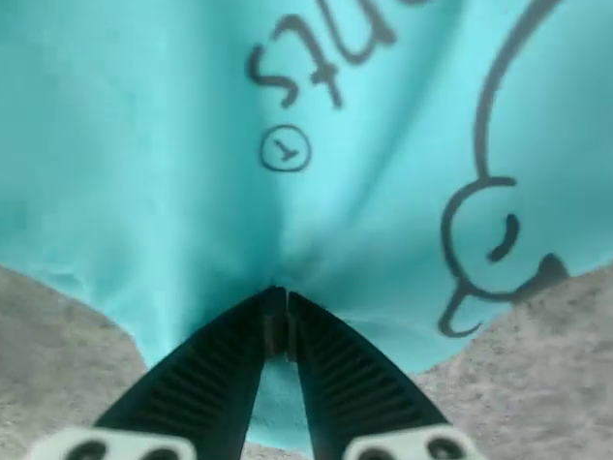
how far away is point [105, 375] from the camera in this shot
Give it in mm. 167mm.
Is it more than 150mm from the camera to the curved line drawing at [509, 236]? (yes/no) No.
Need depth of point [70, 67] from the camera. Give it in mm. 102mm.
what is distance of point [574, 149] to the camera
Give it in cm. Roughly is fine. 10cm.
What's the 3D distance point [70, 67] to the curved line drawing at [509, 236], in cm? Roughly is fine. 12cm.
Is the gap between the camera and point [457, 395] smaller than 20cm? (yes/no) Yes.
